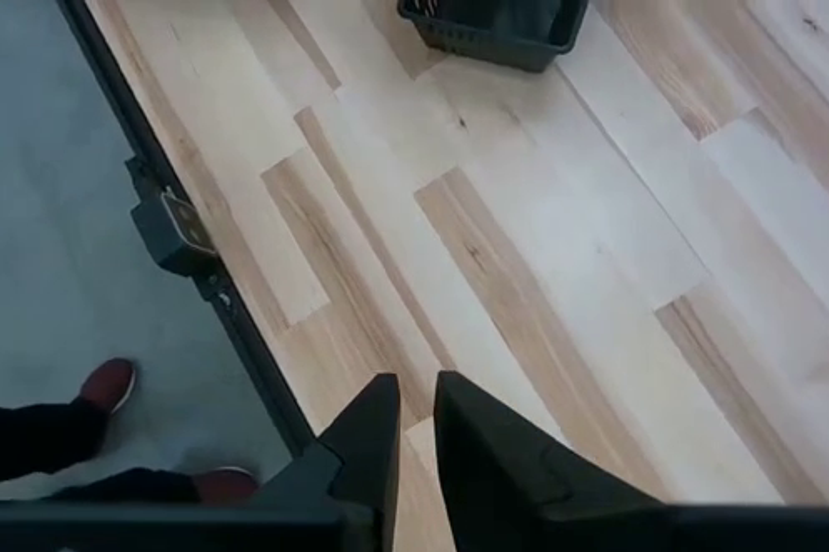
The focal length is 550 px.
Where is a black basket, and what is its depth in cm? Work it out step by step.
Location: (481, 34)
Opposite edges: (421, 35), (576, 35)
Apparent size = 576 - 421 = 155 px
Actual size ≈ 10.0 cm
Depth = focal length * actual size / apparent size = 550 * 10.0 / 155 = 35.5 cm
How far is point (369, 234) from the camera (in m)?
0.380
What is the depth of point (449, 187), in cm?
37.5
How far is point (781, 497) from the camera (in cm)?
31.9
